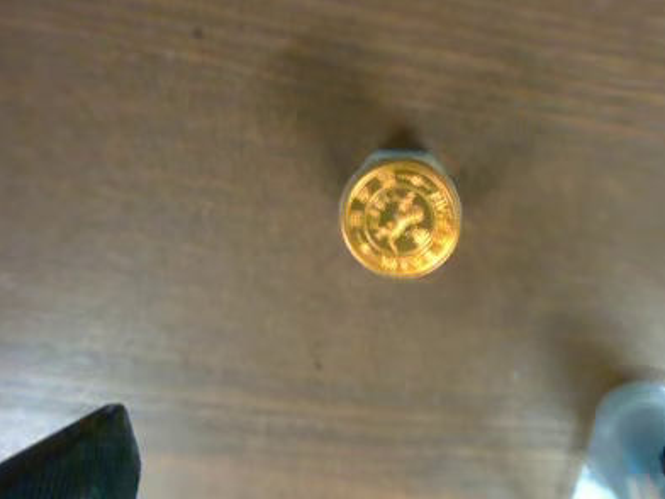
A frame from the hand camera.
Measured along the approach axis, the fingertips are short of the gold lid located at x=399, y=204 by 0.096 metres.
